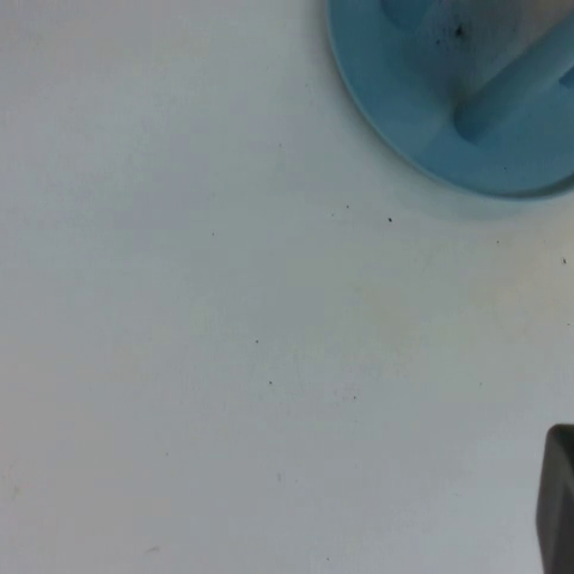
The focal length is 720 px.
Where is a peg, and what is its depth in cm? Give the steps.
Position in the image: (539, 72)
Endpoints: (533, 45), (560, 76)
Size in pixels = sqrt((560 - 533)^2 + (76 - 45)^2) = 41 px
Physical size ≈ 1.9 cm
Depth = focal length * physical size / size in pixels = 720 * 1.9 / 41 = 33.4 cm
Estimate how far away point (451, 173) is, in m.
0.38
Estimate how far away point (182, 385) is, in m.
0.33
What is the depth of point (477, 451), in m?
0.36
